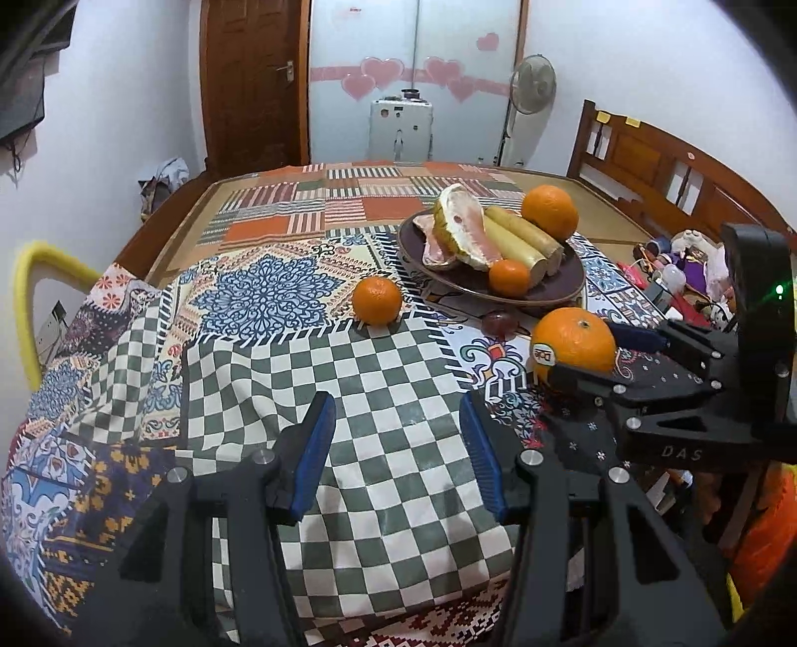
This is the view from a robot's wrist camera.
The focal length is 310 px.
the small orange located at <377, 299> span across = 36 mm
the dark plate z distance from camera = 257 mm
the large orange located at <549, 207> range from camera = 269 mm
